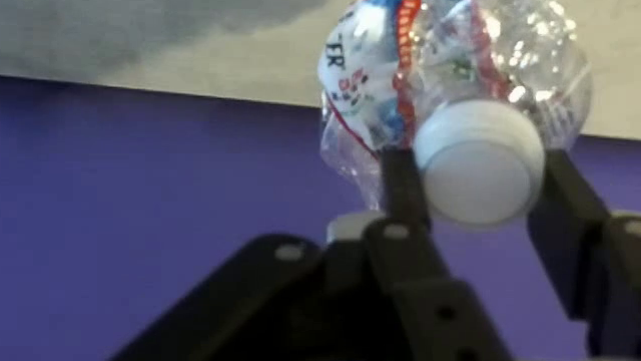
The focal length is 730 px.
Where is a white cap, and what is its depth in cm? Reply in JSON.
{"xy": [478, 141], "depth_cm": 15.3}
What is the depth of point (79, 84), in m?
0.493
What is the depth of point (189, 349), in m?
0.097
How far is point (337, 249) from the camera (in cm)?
13.0
